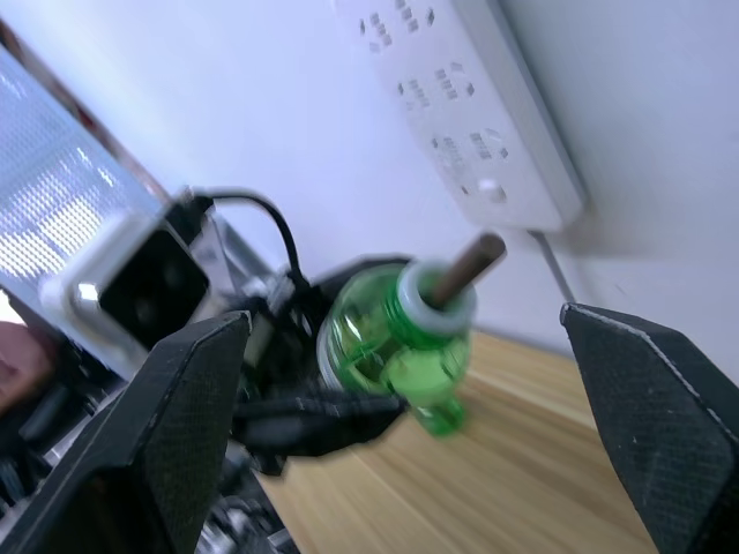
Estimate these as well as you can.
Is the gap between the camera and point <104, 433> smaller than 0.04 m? no
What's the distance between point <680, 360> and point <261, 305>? 0.155 m
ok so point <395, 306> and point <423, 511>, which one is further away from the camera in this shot point <423, 511>
